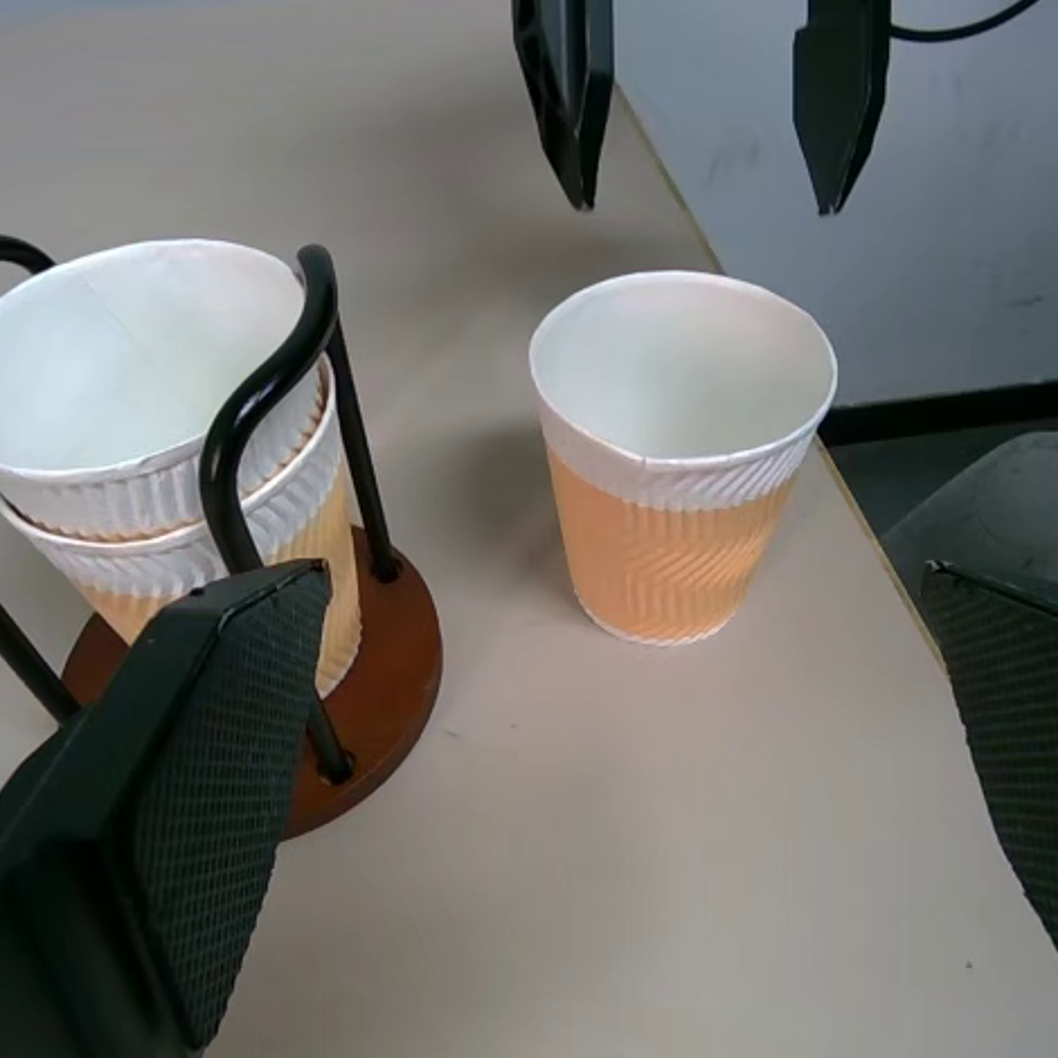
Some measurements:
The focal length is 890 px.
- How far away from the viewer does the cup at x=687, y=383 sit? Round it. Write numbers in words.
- Twenty-five centimetres
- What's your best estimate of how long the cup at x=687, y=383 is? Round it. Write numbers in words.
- Ten centimetres
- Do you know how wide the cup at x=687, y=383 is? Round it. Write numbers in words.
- Six centimetres
